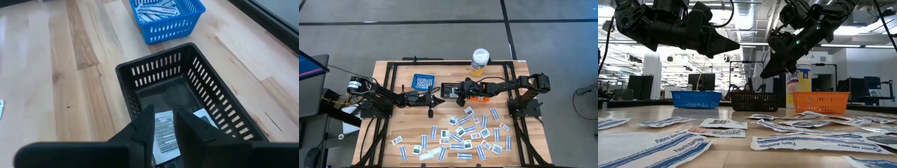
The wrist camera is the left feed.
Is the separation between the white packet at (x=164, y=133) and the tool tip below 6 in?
yes
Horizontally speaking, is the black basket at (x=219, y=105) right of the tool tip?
yes
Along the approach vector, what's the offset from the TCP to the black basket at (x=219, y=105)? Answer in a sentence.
The approach depth from the fingertips to the black basket at (x=219, y=105) is about 6.6 cm.
